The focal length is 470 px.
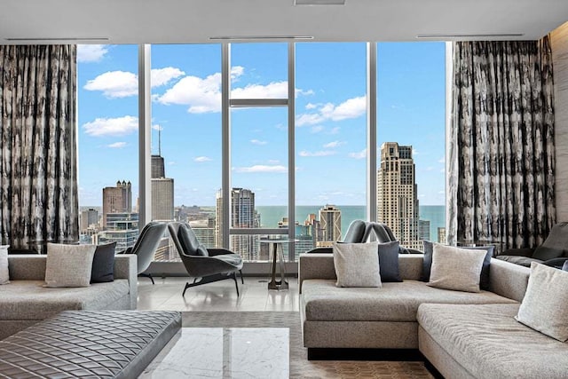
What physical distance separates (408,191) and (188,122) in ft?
10.7

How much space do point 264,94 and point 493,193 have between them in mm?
3325

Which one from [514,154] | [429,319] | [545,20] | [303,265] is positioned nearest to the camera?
[429,319]

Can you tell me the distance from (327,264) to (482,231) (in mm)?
2809

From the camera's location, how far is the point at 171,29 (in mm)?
5211

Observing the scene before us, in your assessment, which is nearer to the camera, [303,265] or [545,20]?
[303,265]

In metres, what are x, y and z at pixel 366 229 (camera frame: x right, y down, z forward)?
(0.94, 0.46, 5.44)

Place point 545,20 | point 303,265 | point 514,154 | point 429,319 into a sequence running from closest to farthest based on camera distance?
point 429,319
point 303,265
point 545,20
point 514,154

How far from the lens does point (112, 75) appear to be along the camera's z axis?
6.75 meters

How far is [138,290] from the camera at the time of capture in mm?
5645

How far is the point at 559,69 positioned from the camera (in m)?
5.76

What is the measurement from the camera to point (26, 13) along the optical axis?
4.73 m

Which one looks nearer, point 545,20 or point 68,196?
point 545,20

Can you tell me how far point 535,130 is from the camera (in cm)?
599

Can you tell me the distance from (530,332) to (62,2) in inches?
183

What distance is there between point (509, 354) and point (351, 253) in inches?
73.8

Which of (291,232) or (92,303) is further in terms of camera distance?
(291,232)

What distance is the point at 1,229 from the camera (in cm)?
610

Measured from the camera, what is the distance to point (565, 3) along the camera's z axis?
178 inches

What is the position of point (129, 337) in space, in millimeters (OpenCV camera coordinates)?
(-772, 739, 2359)

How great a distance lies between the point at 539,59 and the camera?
6.00m

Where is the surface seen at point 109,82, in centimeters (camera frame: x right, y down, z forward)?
(-249, -152, 675)

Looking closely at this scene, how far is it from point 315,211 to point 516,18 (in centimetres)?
337
